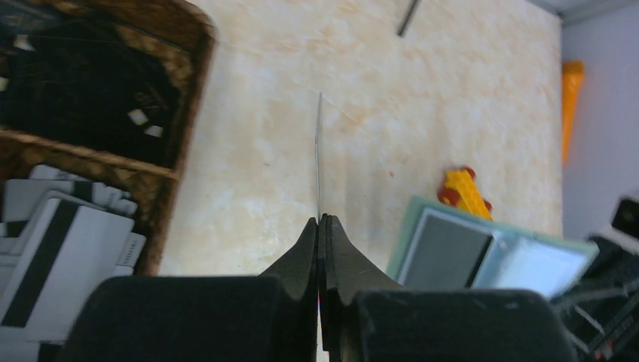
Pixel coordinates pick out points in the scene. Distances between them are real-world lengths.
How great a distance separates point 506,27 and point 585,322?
480mm

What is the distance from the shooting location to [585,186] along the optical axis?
684mm

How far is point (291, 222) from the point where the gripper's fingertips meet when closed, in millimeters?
194

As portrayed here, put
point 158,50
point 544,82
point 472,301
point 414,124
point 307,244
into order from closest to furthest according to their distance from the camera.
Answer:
point 472,301, point 307,244, point 158,50, point 414,124, point 544,82

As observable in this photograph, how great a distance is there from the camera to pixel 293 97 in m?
0.340

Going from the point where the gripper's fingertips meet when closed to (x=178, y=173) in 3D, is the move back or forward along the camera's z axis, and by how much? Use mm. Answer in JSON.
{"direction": "forward", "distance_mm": 60}

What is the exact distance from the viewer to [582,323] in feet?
0.967

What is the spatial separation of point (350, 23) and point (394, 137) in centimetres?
14.7

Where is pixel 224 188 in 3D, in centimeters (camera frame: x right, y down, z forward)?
(-9.3, 0.7, 30.2)

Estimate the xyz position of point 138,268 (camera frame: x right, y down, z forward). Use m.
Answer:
(-0.143, 0.067, 0.248)

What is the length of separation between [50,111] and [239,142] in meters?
0.140

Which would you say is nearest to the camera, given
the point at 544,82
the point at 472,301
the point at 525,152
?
the point at 472,301

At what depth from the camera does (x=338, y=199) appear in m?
0.370

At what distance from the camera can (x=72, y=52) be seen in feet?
0.750

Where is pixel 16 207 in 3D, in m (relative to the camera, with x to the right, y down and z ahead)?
(-0.206, 0.018, 0.216)

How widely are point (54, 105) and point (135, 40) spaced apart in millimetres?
78

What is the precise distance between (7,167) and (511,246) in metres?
0.373

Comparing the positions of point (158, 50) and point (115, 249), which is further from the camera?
point (158, 50)

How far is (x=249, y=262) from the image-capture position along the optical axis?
1.033ft

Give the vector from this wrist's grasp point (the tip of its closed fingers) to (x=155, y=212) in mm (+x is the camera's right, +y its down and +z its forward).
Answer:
(-139, 6, 116)

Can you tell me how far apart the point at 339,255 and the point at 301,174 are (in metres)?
0.251

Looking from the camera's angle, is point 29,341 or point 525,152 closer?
point 29,341

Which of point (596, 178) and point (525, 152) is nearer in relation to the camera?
point (525, 152)

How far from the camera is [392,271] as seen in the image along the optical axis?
0.982 feet

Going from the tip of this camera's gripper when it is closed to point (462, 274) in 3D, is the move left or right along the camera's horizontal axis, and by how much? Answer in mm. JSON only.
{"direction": "right", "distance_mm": 115}

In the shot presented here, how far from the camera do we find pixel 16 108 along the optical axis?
0.213m

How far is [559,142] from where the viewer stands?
66.1 centimetres
